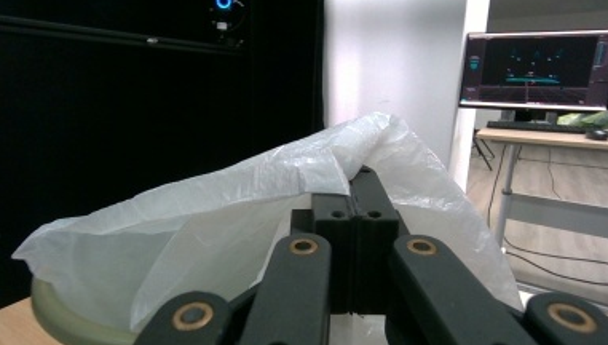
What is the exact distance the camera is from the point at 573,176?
328.0 cm

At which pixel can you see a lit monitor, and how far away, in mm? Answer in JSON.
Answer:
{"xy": [543, 58], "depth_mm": 1520}

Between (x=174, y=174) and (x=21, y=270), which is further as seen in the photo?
(x=174, y=174)

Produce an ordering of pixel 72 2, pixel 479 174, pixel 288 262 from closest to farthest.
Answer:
1. pixel 288 262
2. pixel 72 2
3. pixel 479 174

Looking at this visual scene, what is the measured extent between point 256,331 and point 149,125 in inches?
54.39

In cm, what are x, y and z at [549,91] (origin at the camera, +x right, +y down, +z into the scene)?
(111.5, -36.6, 154.0)

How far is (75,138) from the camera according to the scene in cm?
110.3

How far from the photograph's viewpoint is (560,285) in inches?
62.92

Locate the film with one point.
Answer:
(213, 211)

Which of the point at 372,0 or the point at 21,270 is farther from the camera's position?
the point at 372,0

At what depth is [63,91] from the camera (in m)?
1.046

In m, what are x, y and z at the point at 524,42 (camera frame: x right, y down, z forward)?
(0.997, -0.589, 1.537)

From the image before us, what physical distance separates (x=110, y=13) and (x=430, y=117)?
1.444 m

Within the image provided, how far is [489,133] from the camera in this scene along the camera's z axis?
1.440 meters

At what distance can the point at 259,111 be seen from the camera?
1.702m

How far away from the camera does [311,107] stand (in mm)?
1605

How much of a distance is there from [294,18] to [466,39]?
0.831m

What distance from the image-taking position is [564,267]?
1756mm

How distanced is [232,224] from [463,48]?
1.808 meters
